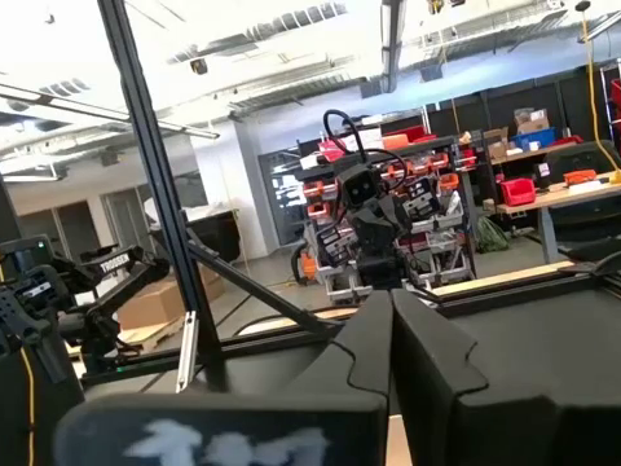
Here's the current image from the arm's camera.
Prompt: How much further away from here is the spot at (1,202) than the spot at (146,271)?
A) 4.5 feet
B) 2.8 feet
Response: A)

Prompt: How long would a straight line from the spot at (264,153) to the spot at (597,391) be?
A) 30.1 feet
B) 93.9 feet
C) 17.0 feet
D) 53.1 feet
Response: C)

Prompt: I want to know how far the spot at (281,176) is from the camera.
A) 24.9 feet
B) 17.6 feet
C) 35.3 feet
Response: B)

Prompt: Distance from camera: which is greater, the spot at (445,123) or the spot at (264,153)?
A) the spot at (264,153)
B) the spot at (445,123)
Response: A)

